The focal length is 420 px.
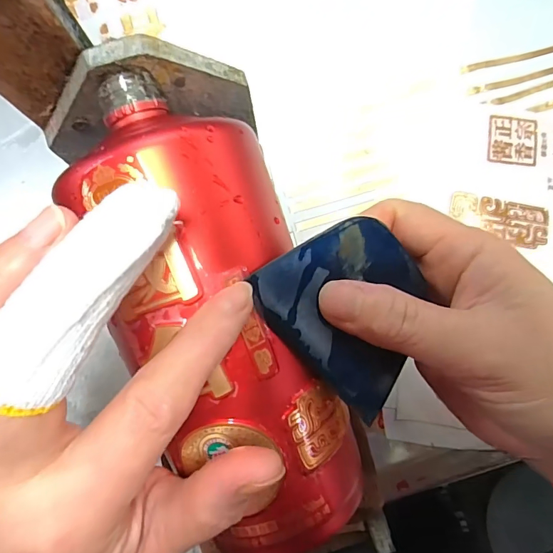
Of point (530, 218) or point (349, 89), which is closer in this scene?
point (530, 218)

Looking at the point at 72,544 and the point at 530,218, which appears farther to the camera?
the point at 530,218

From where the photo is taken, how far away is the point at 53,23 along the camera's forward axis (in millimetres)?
147

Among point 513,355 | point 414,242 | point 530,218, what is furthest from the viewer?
point 530,218

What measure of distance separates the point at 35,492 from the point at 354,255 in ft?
0.40

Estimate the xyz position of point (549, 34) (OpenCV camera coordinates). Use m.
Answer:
(0.187, -0.166, 0.288)

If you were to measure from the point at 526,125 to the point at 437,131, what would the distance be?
0.179 feet

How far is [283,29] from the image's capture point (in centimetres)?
32.2

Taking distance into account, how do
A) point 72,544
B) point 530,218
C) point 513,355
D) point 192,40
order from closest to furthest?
point 72,544, point 513,355, point 530,218, point 192,40

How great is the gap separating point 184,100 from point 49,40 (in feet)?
0.19

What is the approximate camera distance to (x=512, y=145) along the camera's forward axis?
269 mm

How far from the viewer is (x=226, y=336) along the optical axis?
0.429 ft

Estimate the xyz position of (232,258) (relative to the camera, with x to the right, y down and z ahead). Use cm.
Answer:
(-1.7, -0.7, 16.3)

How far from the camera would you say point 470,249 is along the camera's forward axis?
16.3 cm

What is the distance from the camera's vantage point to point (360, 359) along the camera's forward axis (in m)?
0.16

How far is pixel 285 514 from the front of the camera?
0.516 feet

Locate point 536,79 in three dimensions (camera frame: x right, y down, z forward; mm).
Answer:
(172, -130, 278)

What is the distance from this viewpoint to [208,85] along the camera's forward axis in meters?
0.19

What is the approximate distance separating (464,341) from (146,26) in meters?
0.31

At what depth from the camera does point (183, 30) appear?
309mm

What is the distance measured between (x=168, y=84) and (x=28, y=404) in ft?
0.46

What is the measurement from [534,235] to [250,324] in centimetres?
20.8

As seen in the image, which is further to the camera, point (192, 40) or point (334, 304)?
point (192, 40)
